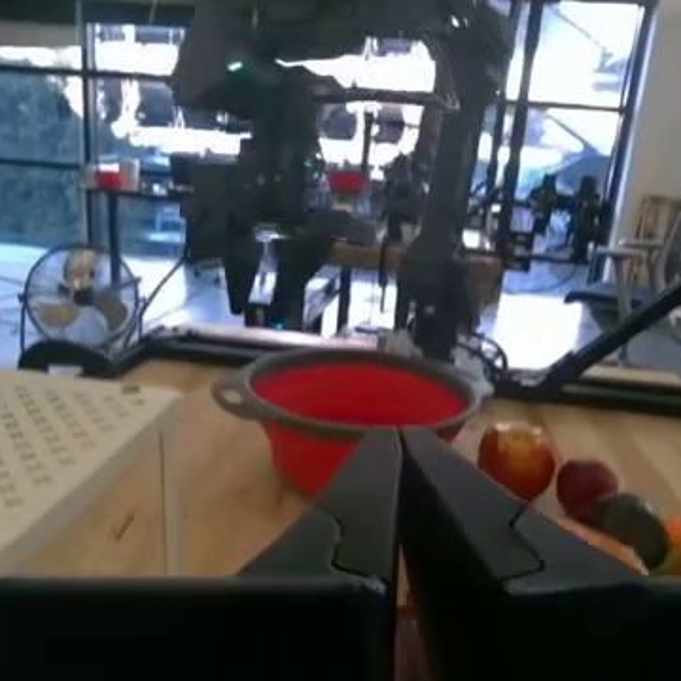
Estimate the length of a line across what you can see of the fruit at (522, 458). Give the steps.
True size ≈ 6.5 cm
Opposite edges: (485, 431), (551, 479)
Size in pixels = sqrt((551 - 485)^2 + (479 - 431)^2) = 82 px
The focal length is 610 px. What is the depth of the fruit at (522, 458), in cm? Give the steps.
Distance from the camera = focal length * true size / size in pixels = 610 * 6.5 / 82 = 48.4 cm
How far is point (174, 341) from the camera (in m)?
0.828
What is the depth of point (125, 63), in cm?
398.5
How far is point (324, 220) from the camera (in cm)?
48.9
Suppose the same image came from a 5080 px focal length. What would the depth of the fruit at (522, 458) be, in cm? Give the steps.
Distance from the camera = focal length * true size / size in pixels = 5080 * 6.5 / 82 = 402.7 cm
